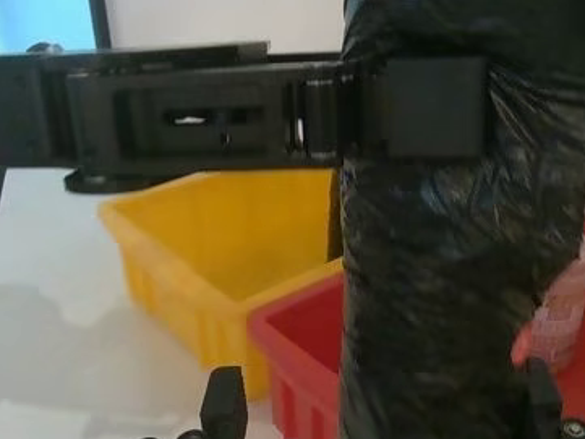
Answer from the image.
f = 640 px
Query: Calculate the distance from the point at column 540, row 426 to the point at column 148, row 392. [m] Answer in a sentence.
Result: The point at column 540, row 426 and the point at column 148, row 392 are 0.279 m apart.
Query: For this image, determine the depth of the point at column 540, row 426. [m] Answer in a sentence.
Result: The depth at the point at column 540, row 426 is 0.147 m.
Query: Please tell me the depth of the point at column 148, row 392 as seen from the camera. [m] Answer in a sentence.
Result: Seen from the camera, the point at column 148, row 392 lies at a depth of 0.380 m.
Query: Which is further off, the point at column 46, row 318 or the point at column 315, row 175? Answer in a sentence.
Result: Looking at the point at column 46, row 318 and the point at column 315, row 175, the one further back is the point at column 315, row 175.
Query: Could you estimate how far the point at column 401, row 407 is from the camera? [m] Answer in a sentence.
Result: From the viewpoint of this photo, the point at column 401, row 407 is 0.133 m away.
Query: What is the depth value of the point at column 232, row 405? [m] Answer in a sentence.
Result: From where the picture was taken, the point at column 232, row 405 is about 0.159 m away.
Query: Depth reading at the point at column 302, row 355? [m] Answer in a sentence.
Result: From the lens, the point at column 302, row 355 is about 0.294 m away.
